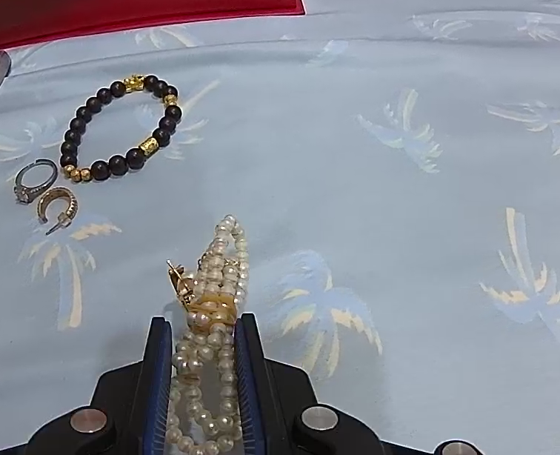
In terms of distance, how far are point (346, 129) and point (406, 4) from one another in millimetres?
142

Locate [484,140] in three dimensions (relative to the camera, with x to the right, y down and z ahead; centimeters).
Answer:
(10.0, -4.0, 20.3)

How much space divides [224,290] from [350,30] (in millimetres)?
193

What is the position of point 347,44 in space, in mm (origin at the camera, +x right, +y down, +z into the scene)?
(40, -101, 241)

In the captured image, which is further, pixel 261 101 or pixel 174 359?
pixel 261 101

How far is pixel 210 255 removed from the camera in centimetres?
14.3

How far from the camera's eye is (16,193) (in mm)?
180

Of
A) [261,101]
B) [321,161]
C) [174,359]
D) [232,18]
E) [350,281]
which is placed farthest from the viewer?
[232,18]

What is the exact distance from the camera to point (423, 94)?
220 mm

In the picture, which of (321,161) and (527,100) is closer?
(321,161)

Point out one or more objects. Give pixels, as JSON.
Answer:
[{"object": "pearl bracelet", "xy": [210, 344]}]

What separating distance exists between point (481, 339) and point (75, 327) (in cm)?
14.3

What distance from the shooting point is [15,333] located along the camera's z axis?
0.473ft

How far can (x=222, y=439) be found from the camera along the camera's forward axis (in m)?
0.114

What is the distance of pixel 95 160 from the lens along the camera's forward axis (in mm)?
194

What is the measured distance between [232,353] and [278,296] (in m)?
0.039

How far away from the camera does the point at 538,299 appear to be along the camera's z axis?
0.512 feet

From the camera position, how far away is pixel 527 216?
0.178 m
